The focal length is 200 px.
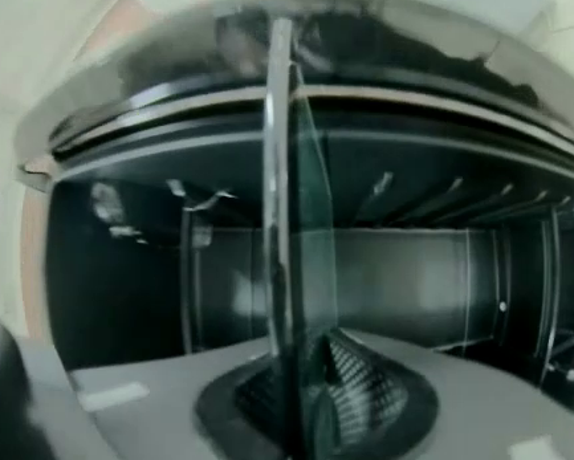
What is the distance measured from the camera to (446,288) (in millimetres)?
341

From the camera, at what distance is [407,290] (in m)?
0.357

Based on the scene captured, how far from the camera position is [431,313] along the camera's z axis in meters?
0.337

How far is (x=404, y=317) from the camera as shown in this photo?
34.7 cm

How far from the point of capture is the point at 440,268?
35.3 cm

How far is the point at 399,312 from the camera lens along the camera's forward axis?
35.1cm

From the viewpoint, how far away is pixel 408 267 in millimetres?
365
